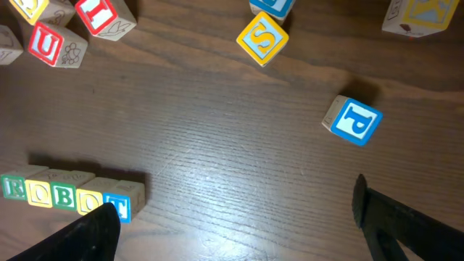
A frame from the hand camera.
For my lab report, what is the width of the yellow cube located at (263, 38)? Give it in cm. Digits only. Answer: 3.0
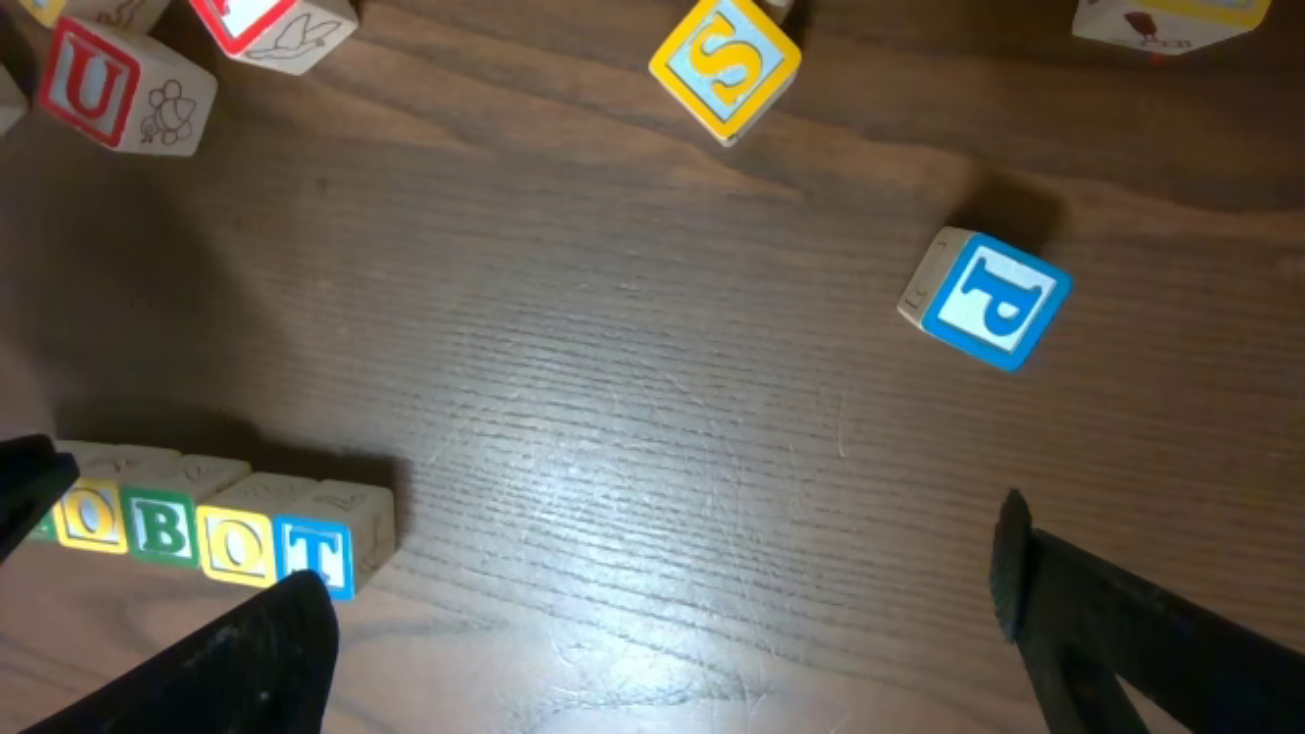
For my lab report, what is the width of the block located at (985, 294)? Give it in cm. Digits only. Answer: 3.8
